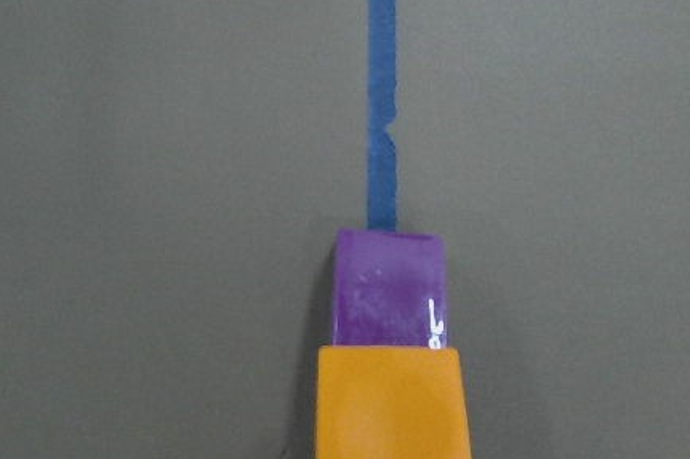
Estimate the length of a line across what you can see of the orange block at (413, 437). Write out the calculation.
Real size ≈ 3.3 cm
Edge pixels: (316, 437), (468, 437)
Size in the image = 468 - 316 = 152 px
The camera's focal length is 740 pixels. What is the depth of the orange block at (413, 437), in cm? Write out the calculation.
Depth = focal length × real size / size in the image = 740 × 3.3 / 152 = 16.1 cm
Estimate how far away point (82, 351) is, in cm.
22.6
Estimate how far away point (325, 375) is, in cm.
16.7
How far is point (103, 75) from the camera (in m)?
0.250
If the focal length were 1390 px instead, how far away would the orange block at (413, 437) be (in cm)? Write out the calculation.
Depth = focal length × real size / size in the image = 1390 × 3.3 / 152 = 30.2 cm
